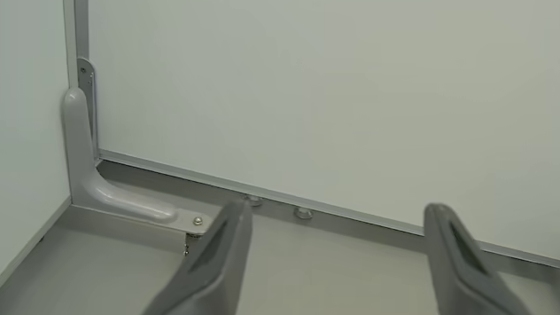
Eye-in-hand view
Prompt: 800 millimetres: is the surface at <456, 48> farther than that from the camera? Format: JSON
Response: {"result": false}

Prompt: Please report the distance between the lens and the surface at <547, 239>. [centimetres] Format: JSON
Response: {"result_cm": 76.5}

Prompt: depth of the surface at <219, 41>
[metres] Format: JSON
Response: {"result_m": 0.680}

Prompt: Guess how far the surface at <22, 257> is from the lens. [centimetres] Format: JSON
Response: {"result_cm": 56.8}

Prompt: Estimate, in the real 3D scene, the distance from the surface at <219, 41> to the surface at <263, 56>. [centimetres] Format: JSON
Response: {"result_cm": 6.7}

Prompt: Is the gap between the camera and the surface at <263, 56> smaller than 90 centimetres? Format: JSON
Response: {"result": true}

